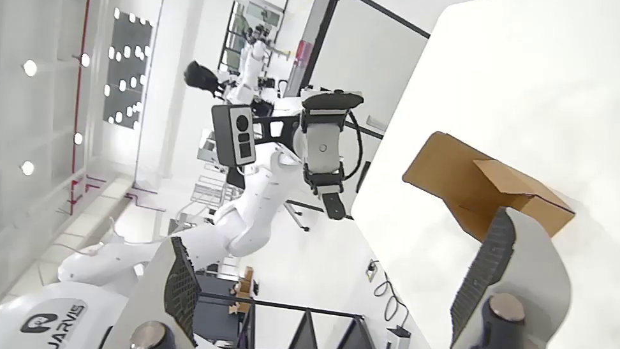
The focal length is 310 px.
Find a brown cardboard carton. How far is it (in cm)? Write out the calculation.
Position in the image: (474, 183)
Endpoints: (469, 233), (504, 164)
Size in the image = sqrt((504 - 469)^2 + (233 - 164)^2) = 77 px
Real size: about 9.5 cm
Depth = focal length * real size / size in the image = 310 * 9.5 / 77 = 38.2 cm
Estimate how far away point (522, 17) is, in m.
0.492
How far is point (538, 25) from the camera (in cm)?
45.8
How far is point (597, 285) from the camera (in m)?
0.316
